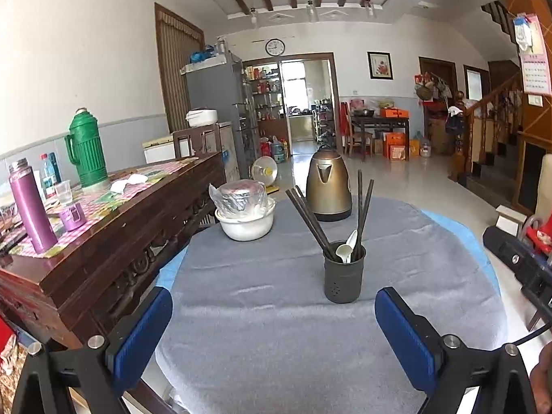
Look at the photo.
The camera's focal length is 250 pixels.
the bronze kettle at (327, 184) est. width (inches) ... 5.1
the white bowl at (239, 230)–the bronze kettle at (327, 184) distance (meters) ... 0.292
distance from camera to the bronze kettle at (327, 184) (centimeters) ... 72.9
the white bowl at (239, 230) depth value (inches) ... 27.3
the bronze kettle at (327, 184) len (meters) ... 0.227
